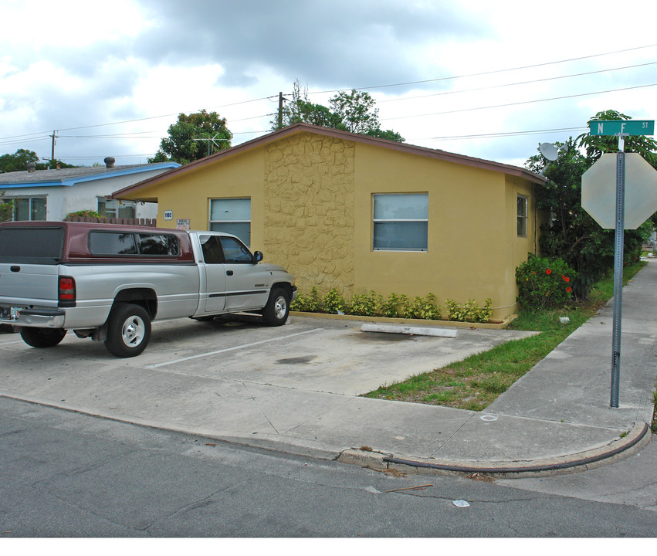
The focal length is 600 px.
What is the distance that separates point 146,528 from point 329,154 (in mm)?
11397

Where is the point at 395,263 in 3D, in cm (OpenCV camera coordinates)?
(150, -32, 1343)

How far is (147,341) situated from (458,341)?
538 cm

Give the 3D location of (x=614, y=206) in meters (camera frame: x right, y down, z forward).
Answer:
(3.10, -0.78, 6.51)

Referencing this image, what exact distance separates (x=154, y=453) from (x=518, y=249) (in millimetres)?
10107

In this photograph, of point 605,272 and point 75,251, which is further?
point 605,272

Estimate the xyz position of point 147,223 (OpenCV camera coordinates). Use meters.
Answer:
(-5.75, -1.72, 19.00)

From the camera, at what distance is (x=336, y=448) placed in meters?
5.42

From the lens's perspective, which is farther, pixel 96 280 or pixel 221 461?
pixel 96 280

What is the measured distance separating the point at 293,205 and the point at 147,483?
10.6m

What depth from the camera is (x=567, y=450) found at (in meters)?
5.29

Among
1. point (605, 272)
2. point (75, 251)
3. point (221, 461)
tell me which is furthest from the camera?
point (605, 272)

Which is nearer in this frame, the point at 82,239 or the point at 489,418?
the point at 489,418

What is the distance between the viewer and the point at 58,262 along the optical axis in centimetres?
829

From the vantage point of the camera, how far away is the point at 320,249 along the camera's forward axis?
1438cm

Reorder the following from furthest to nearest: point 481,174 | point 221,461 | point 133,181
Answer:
1. point 133,181
2. point 481,174
3. point 221,461

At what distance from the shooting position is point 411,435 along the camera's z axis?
18.8ft

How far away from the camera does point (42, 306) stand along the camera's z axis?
8.34 metres

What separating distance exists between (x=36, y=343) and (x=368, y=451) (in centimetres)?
708

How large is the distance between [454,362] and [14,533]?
21.0 ft

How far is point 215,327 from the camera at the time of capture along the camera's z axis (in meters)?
12.5

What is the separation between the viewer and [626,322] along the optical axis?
41.3ft

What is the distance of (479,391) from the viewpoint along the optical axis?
7.32 meters
